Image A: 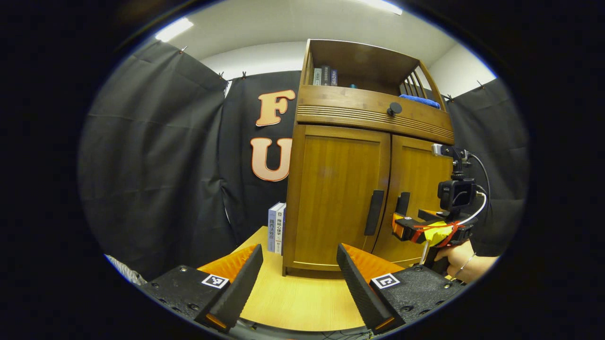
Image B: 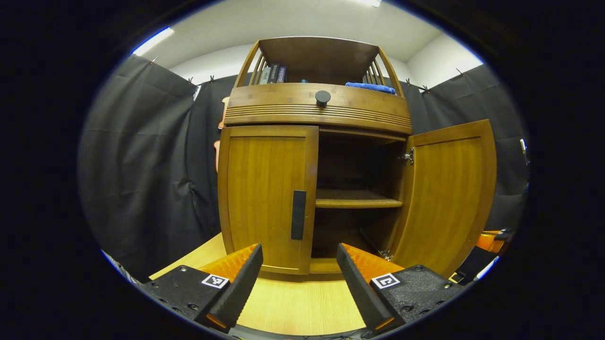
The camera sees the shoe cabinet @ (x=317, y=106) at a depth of 37 centimetres.
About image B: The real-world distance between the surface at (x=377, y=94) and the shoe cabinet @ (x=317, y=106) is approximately 19 centimetres.
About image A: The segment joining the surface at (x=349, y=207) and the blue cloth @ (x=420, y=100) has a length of 50 centimetres.
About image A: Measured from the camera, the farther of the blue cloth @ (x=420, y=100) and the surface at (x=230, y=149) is the surface at (x=230, y=149).
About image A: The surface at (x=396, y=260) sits 38 centimetres from the camera.
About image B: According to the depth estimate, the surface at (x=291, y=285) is 42 centimetres from the camera.
